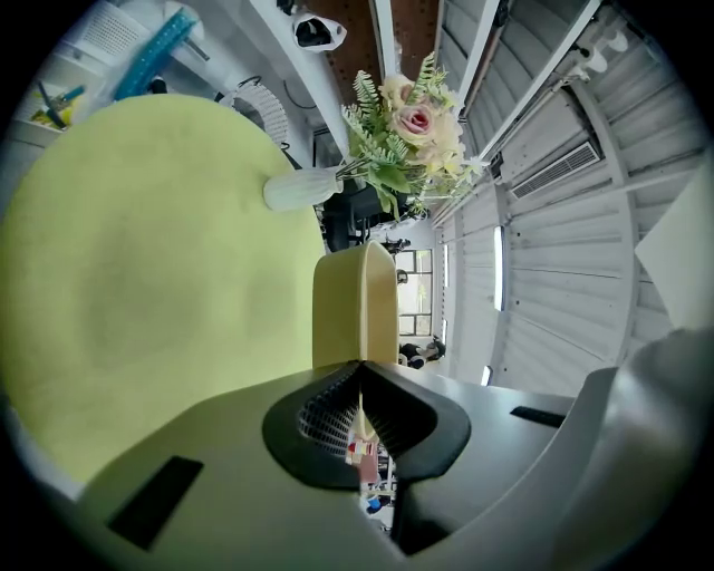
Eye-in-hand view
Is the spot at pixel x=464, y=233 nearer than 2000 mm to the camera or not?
Nope.
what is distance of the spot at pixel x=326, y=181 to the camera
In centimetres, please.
Approx. 22.9 cm.
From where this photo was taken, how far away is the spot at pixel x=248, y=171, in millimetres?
Approx. 208 mm.
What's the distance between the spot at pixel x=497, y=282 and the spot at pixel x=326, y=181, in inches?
Approx. 117.4 in.
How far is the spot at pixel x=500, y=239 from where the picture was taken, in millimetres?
Approx. 2025 mm.
